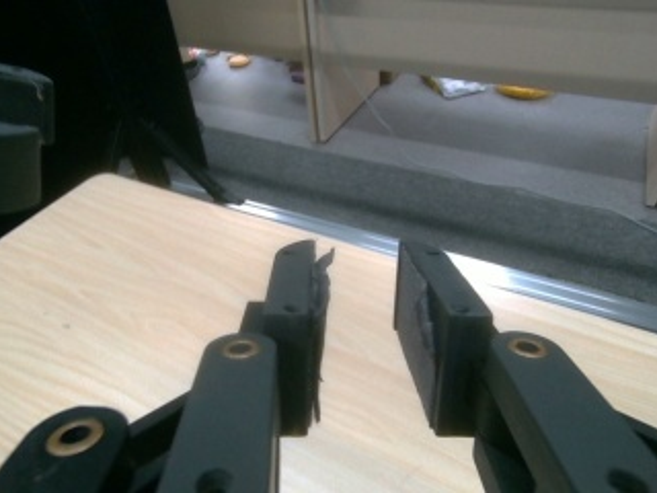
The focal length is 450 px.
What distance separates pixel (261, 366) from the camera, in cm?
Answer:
Pixel (261, 366) sits about 6.4 centimeters away.
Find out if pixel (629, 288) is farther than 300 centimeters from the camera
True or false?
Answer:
False.
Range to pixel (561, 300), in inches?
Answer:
The camera is 44.7 inches from pixel (561, 300).
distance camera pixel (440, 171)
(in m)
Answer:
The depth is 1.579 meters.
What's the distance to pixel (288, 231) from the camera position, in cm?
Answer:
Close to 48.2 centimeters.
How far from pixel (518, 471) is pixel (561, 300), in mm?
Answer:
Just about 1208 millimeters.
